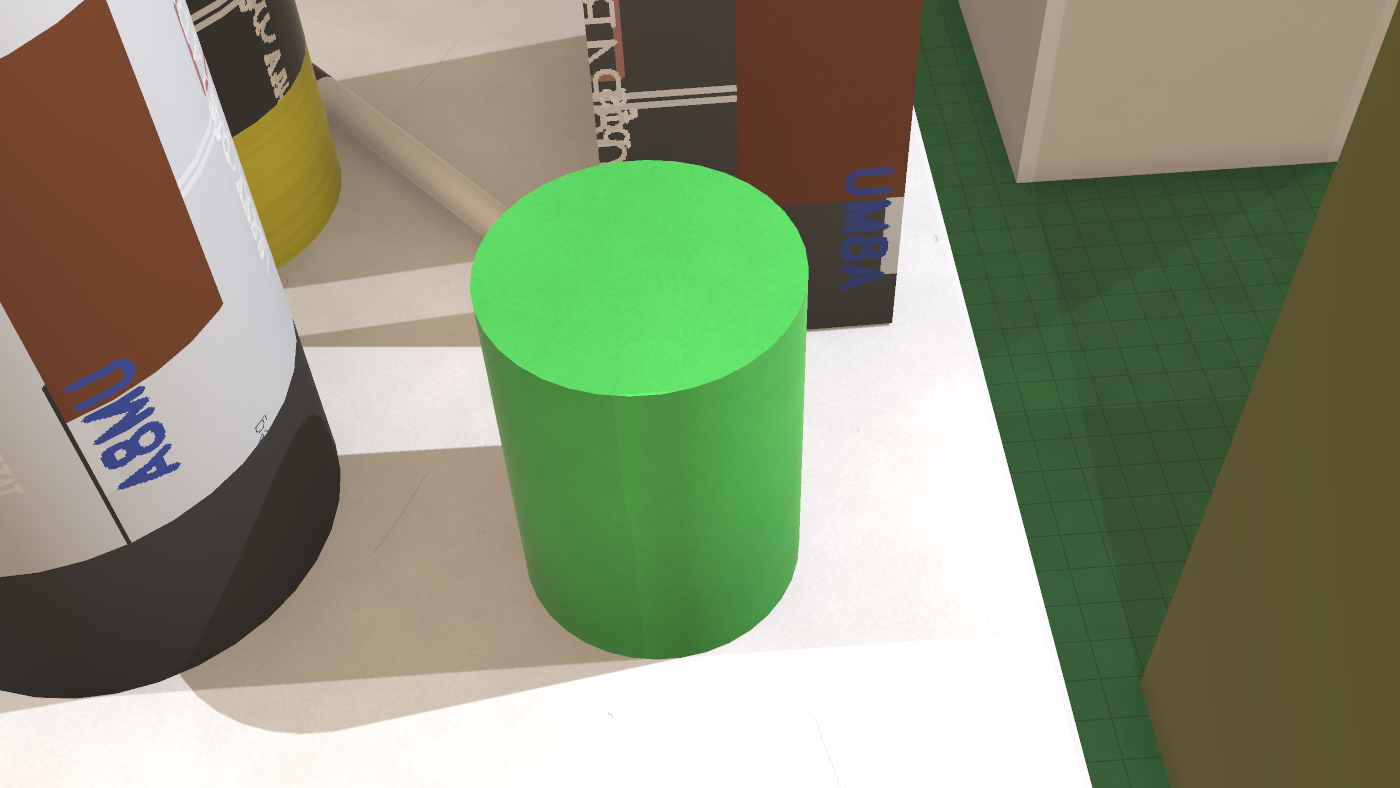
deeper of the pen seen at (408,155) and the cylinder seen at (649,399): the pen
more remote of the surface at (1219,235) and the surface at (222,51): the surface at (1219,235)
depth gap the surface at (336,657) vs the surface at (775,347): 2.0 inches
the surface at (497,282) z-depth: 9.4 inches
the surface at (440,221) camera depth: 14.2 inches
